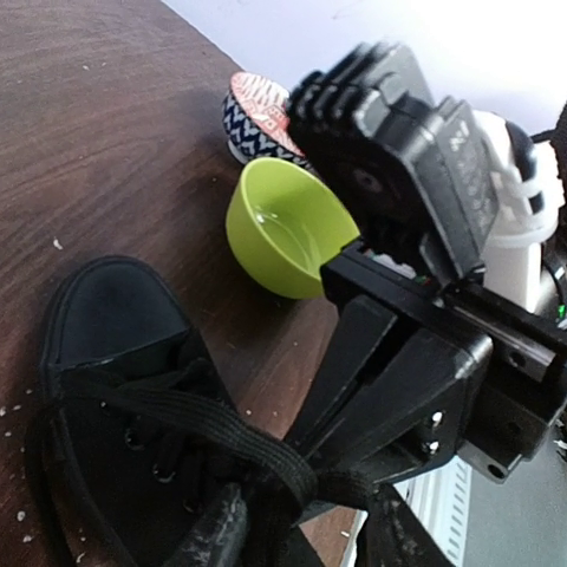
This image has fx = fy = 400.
Does the black shoe at pixel column 178, row 483 come after or before the image centre in a right-to-left scan? Return JSON.
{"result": "after"}
If a tool sits on the left side of the black shoe at pixel column 178, row 483 in the camera's view and pushes it sideways, will the black shoe at pixel column 178, row 483 move away from the gripper? Return JSON.
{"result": "no"}
